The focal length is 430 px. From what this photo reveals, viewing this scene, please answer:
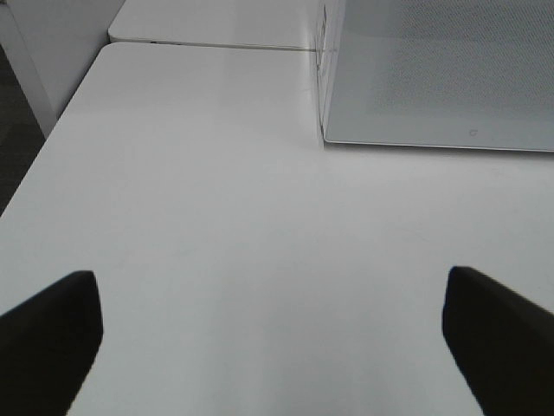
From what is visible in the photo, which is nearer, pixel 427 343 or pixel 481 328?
pixel 481 328

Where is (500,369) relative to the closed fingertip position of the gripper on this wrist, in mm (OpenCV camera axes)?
(51, 9, -24)

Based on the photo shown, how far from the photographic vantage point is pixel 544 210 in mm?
457

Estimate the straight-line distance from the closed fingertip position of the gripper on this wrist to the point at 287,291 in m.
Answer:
0.281

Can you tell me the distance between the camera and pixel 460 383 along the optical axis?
0.341 m

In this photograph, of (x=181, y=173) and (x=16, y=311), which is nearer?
(x=16, y=311)

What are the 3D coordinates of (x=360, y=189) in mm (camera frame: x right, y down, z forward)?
(95, 0, 478)

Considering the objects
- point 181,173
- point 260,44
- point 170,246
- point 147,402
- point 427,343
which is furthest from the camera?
point 260,44

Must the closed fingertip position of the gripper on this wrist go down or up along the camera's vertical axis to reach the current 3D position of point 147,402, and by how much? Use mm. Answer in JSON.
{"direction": "down", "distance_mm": 131}

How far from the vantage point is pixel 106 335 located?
36.5cm

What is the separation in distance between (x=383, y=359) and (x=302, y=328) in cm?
7.0

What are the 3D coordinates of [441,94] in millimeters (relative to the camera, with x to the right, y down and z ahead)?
(174, -98, 448)

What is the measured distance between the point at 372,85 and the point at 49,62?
398 mm

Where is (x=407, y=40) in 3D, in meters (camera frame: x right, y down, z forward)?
(0.124, -0.140, 0.405)

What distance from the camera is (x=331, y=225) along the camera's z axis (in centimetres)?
44.5

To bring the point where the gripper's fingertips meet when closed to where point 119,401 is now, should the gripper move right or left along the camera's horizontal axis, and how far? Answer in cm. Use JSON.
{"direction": "left", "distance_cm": 12.0}

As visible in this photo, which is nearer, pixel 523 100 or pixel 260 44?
pixel 523 100

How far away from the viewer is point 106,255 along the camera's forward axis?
41.9 cm

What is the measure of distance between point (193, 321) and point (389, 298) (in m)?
0.177

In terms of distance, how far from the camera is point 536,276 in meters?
0.404

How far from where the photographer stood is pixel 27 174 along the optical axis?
0.491m

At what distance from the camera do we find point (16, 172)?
1399mm

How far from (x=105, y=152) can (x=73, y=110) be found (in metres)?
0.102

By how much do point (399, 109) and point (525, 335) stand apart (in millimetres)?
403

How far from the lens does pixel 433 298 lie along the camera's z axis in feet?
1.280

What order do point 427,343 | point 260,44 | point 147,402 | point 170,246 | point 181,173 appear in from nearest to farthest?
1. point 147,402
2. point 427,343
3. point 170,246
4. point 181,173
5. point 260,44

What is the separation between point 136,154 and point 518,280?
428 mm
